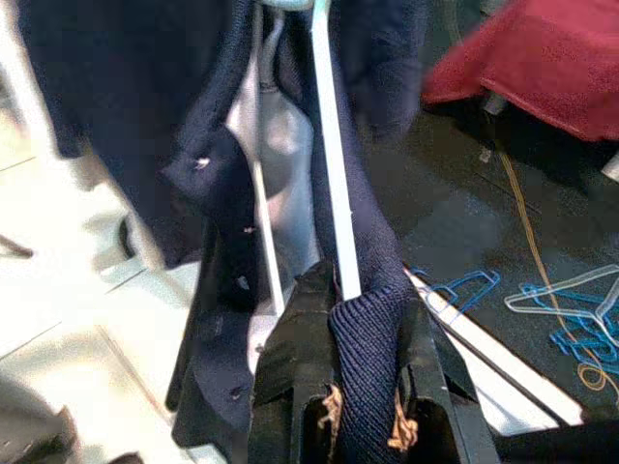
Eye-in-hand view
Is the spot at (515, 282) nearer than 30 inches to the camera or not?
no
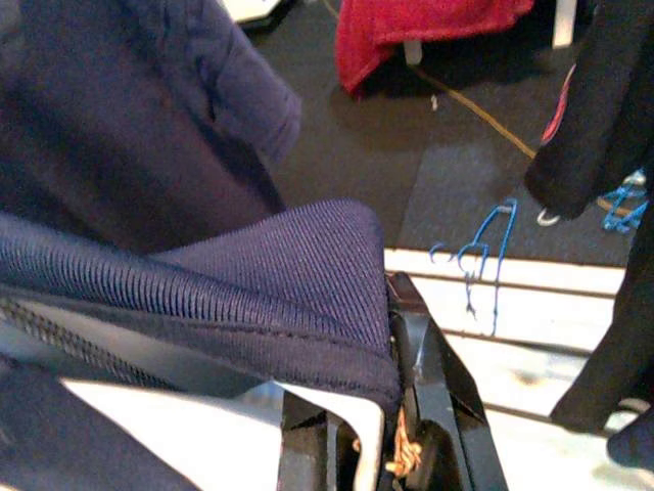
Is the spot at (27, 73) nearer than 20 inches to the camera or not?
yes
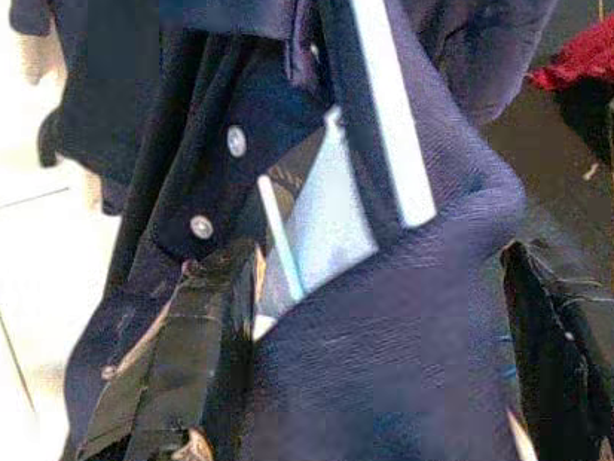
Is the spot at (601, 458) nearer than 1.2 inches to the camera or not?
no
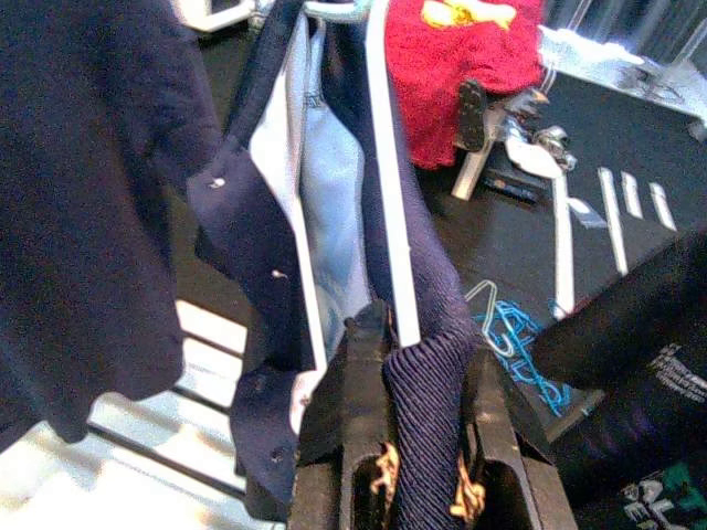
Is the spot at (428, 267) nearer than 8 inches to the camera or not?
yes
